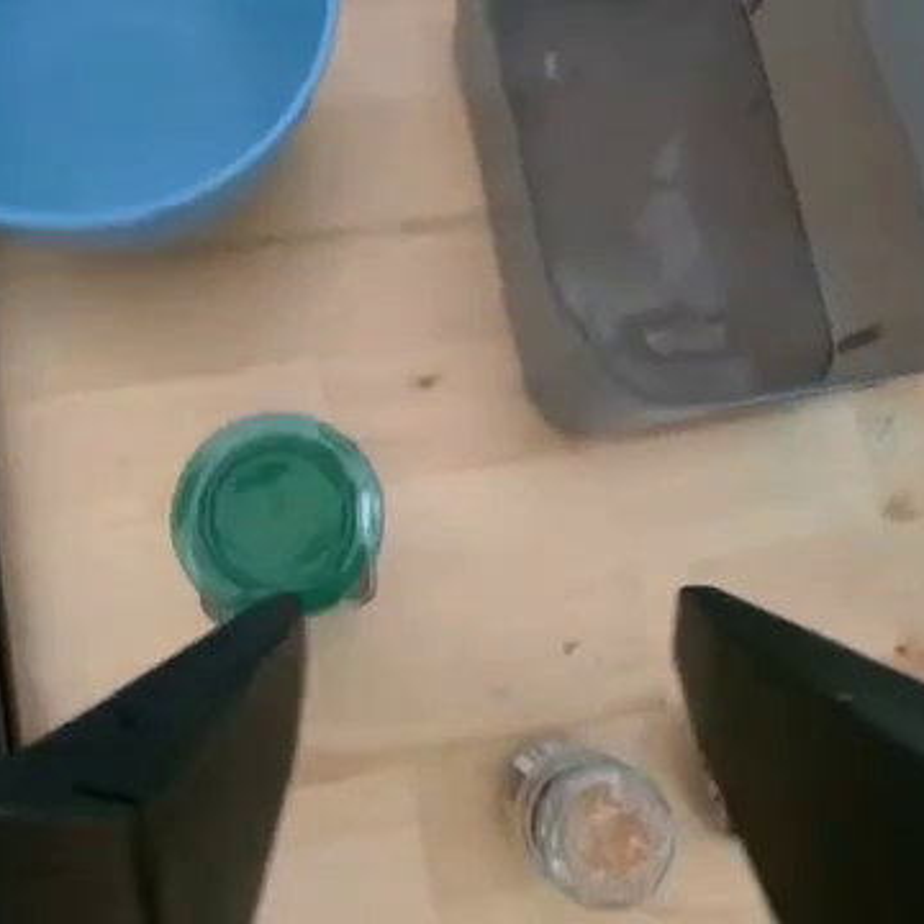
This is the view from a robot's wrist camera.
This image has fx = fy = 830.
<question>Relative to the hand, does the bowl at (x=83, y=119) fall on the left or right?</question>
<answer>left</answer>
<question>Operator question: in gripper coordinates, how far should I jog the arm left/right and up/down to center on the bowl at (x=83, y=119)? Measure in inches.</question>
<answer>4.5 inches left / 2.8 inches up</answer>
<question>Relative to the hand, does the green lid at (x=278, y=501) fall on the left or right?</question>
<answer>left</answer>
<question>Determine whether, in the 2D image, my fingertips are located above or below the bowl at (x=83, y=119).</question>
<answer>below</answer>
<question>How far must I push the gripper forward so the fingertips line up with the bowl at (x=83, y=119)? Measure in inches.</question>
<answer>about 7.6 inches</answer>
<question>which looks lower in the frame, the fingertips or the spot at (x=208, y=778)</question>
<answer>the spot at (x=208, y=778)</answer>
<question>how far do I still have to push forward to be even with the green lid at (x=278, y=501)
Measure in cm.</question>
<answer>about 6.2 centimetres</answer>
